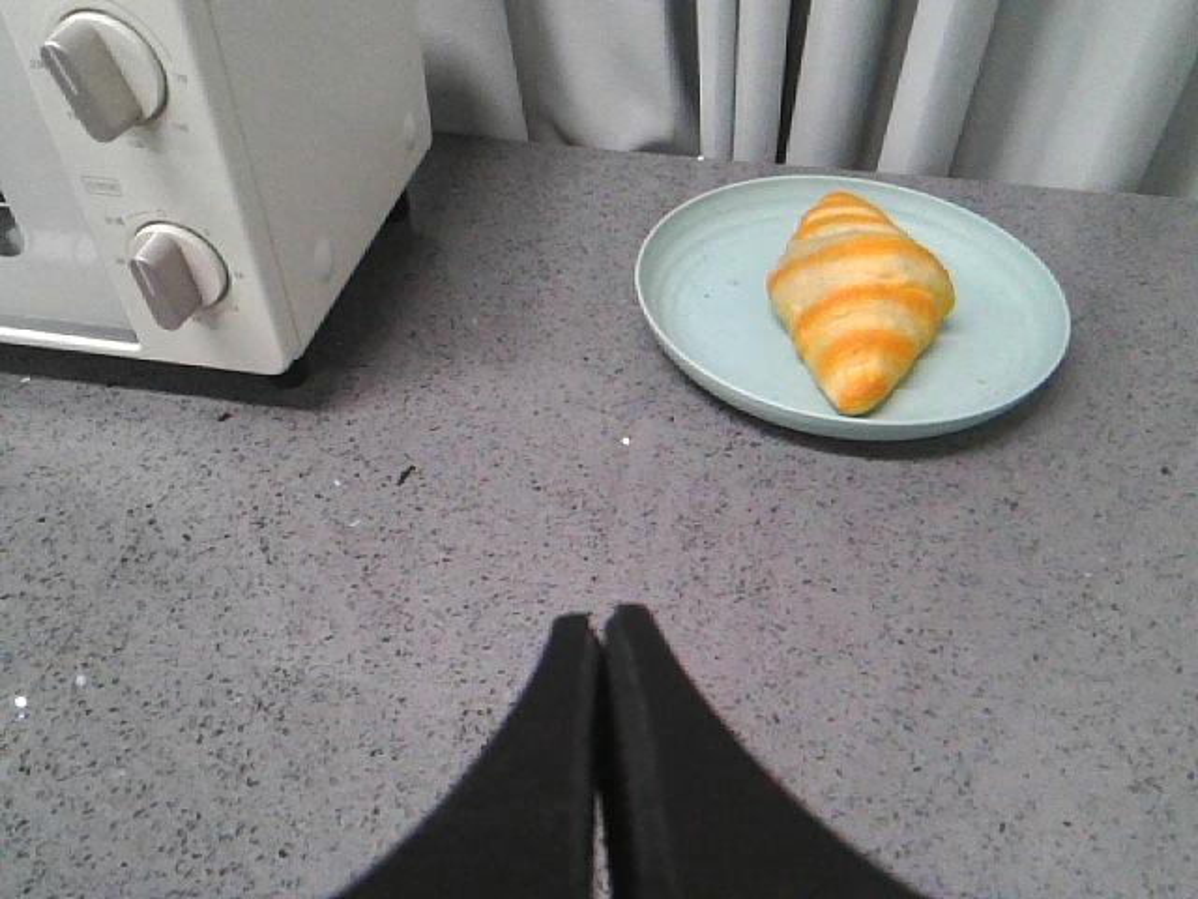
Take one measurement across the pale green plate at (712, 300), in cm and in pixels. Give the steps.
Real size ≈ 19.9 cm
Opposite edges: (636, 273), (1068, 345)
Size in the image = √((1068 - 636)² + (345 - 273)²) = 438 px
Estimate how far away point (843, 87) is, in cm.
56.0
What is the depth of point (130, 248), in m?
0.344
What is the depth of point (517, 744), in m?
0.082
